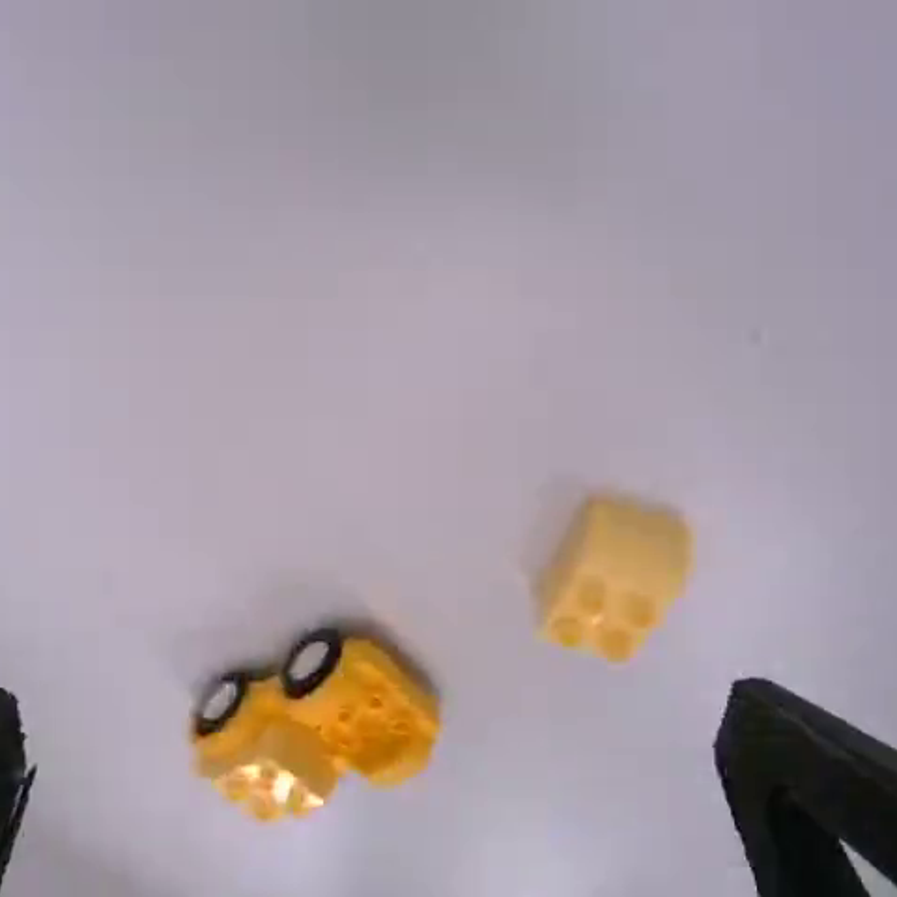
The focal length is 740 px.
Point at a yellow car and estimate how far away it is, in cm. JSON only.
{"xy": [279, 737], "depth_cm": 27.4}
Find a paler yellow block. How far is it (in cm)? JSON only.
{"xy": [619, 569], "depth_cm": 22.1}
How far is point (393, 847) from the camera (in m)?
0.36
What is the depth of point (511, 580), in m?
0.25
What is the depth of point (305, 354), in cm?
21.5
